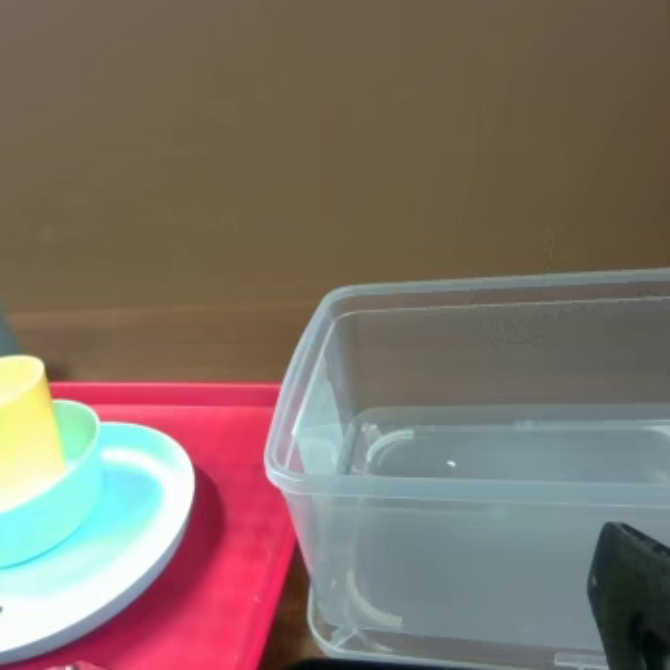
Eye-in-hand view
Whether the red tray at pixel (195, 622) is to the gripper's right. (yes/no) No.
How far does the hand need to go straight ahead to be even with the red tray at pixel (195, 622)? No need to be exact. Still 6 inches.
